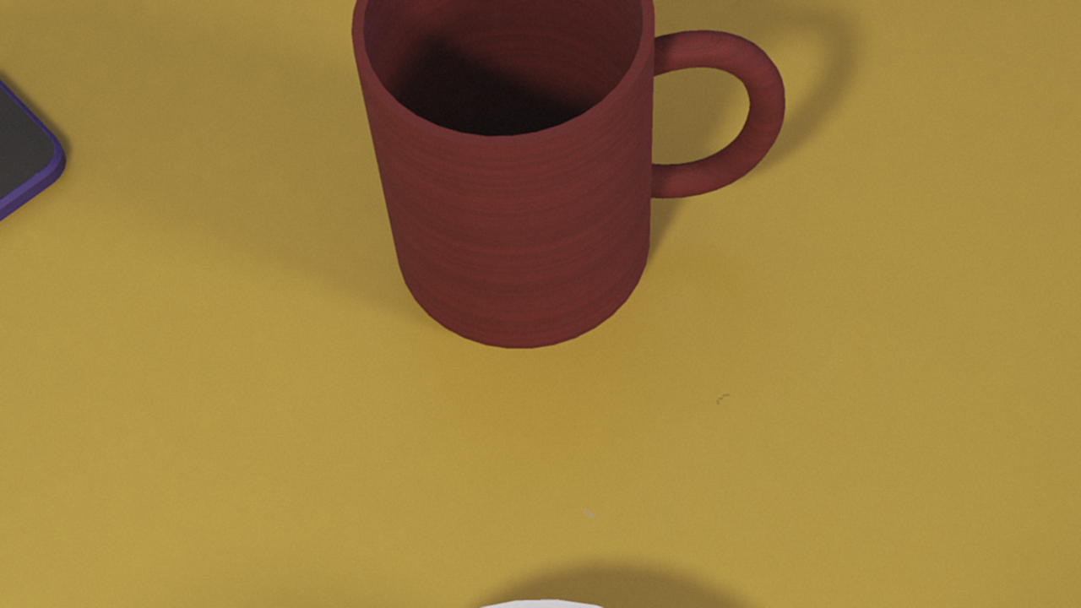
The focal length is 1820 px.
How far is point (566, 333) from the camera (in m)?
0.529
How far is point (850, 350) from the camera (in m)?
0.528
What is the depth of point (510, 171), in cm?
45.0
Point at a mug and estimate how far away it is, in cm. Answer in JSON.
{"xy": [546, 194], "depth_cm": 46.2}
